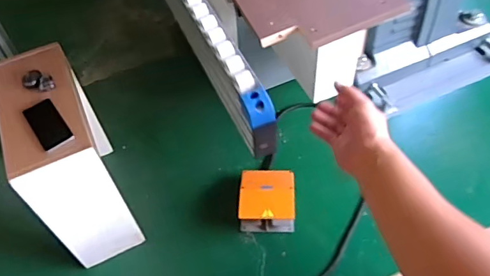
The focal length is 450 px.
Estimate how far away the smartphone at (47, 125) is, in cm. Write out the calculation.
Opposite edges: (35, 104), (59, 145)
True size across the line of sight ≈ 12.1 cm
Size in pixels = √((59 − 35)² + (145 − 104)²) = 48 px
Depth = focal length × true size / size in pixels = 450 × 12.1 / 48 = 113.4 cm
